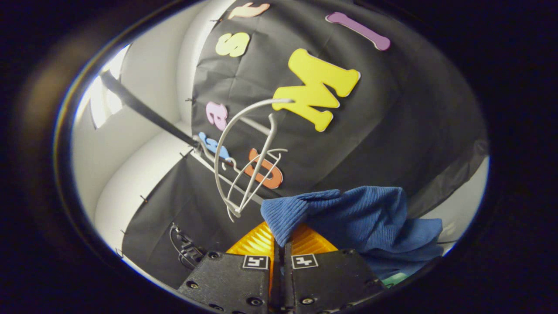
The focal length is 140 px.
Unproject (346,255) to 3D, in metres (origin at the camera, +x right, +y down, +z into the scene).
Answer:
(0.040, 0.066, 0.058)

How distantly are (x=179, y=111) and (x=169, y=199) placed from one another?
163.0 cm

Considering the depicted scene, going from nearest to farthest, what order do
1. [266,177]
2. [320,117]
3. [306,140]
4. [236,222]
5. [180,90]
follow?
[320,117], [306,140], [266,177], [236,222], [180,90]

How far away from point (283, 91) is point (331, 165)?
0.452 m

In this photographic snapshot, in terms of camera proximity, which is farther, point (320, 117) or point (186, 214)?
point (186, 214)

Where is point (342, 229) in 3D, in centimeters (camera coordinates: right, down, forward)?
(7.1, 8.9, 13.0)

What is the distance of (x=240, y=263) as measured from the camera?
0.184 ft

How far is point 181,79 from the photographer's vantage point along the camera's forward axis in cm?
134.2

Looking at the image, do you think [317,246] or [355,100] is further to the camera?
[355,100]

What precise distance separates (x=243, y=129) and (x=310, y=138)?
0.414 meters

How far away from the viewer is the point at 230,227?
1.066 meters

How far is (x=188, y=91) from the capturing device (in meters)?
1.418

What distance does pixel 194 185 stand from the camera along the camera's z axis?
1093 mm

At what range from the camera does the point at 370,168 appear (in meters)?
0.559

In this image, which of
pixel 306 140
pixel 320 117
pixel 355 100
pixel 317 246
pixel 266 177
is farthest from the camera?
pixel 266 177

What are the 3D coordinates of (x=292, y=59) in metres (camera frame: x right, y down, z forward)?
(0.053, -0.478, 0.438)

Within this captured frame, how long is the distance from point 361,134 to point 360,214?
1.614 feet

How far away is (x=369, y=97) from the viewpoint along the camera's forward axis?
403 millimetres

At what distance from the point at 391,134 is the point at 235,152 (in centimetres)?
94.4

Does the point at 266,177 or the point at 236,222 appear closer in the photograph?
the point at 266,177

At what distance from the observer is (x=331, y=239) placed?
12.8cm

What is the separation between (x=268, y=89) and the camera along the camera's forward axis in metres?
0.592

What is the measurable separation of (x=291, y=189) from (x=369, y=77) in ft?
2.601
